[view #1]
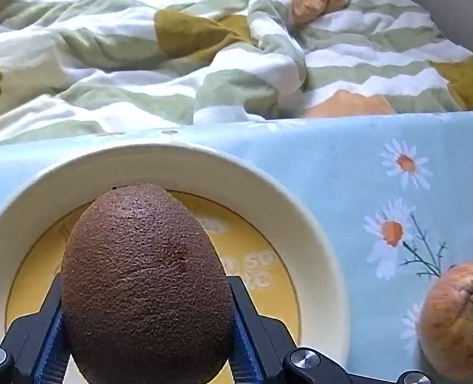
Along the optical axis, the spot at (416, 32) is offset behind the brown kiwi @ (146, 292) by 71 cm.
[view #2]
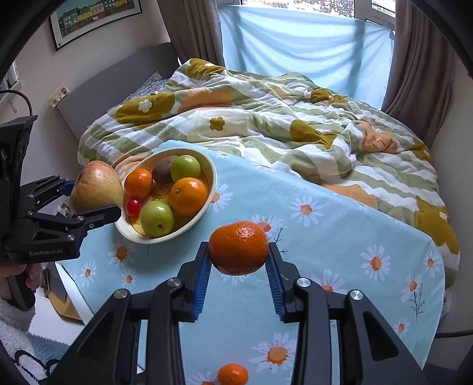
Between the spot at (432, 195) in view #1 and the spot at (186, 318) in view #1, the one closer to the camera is the spot at (186, 318) in view #1.
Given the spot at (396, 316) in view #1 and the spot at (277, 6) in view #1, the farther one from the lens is the spot at (277, 6) in view #1.
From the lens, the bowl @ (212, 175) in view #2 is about 29 cm away.
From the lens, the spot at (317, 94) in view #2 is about 82 cm away.
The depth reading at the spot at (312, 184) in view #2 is 30 cm.
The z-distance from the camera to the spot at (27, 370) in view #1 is 7 cm.
